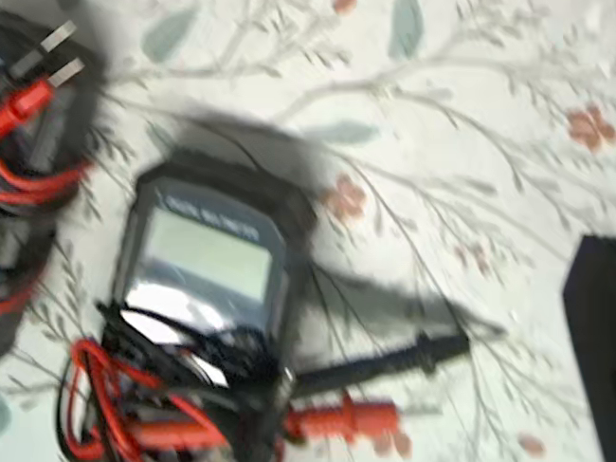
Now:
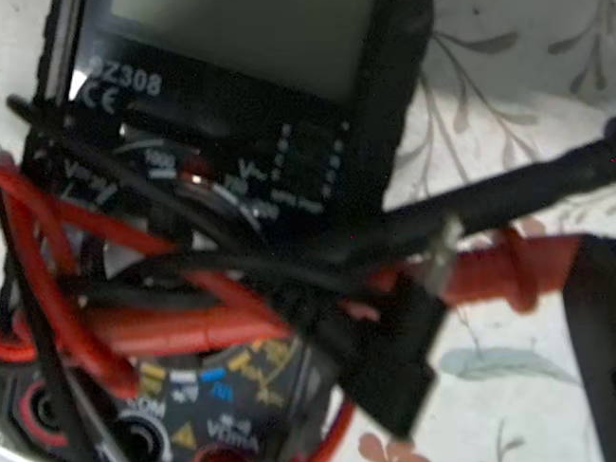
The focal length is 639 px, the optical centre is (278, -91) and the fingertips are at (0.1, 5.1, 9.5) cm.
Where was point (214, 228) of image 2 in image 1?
[193, 382]
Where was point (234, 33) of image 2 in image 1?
[205, 271]
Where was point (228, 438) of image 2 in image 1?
out of view
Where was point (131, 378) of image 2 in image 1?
out of view
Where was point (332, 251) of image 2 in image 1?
[251, 398]
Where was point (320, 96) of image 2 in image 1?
[247, 307]
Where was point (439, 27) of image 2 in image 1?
[328, 270]
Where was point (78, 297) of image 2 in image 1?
[122, 409]
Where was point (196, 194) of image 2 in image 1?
[186, 361]
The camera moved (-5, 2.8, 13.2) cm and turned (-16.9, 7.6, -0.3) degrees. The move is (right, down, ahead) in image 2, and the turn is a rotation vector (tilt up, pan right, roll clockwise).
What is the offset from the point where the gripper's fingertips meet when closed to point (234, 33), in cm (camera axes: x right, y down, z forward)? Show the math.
Same point in image 1: (205, 271)
Lens distortion: small
Corrected for the turn = (205, 271) rotated by (16.9, -7.6, 0.3) degrees = (128, 57)
Shift in x = 128 - 234 = -106 px
Pixels from centre = 128 - 278 = -150 px
Depth = (focal length * move right - pixels from centre * move ahead) / shift = (639 * (-5) - (-150) * 13.2) / (-106) = (-3195 - (-1980)) / (-106) = -1215 / (-106) = 11.5 cm
Right of the camera = (x - centre x) * depth / focal length = (234 - 278) * 11.5 / 639 = -0.8 cm
Down from the camera = (y - centre y) * depth / focal length = (33 - (-91)) * 11.5 / 639 = 2.2 cm
From the fingertips = (right, down, depth) - fingertips = (-0.8, 2.2, 11.5) - (0.1, 5.1, 9.5) = (-0.9, -2.9, 2.0) cm
Between the fingers? no
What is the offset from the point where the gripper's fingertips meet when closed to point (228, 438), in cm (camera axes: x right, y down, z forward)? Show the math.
Same point in image 1: out of view, so can't triangulate
Depth by eye: about 11.6 cm
Right of the camera: about -0.9 cm
Down from the camera: about 9.0 cm
From the fingertips = (right, down, depth) - fingertips = (-0.9, 9.0, 11.6) - (0.1, 5.1, 9.5) = (-1.0, 3.9, 2.1) cm
Between the fingers? no
